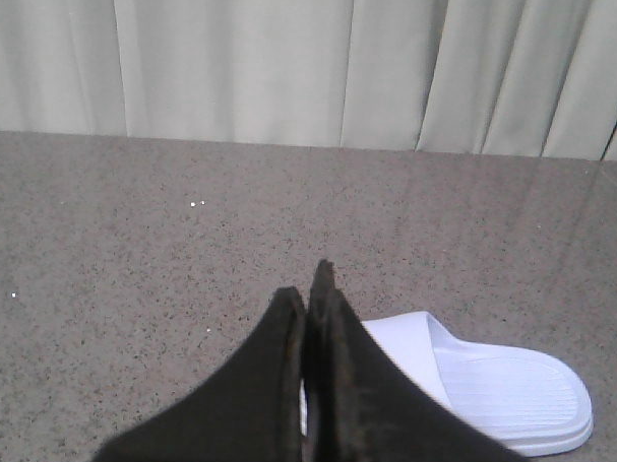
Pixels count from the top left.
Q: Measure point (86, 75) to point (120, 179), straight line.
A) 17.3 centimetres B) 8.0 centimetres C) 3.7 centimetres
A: A) 17.3 centimetres
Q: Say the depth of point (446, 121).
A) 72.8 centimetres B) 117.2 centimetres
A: A) 72.8 centimetres
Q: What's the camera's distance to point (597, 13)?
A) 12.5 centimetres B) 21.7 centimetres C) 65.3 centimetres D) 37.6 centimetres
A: C) 65.3 centimetres
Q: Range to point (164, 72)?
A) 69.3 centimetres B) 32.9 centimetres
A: A) 69.3 centimetres
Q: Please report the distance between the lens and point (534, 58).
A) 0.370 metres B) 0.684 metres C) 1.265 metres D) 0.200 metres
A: B) 0.684 metres
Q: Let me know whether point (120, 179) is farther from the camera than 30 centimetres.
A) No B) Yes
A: B) Yes
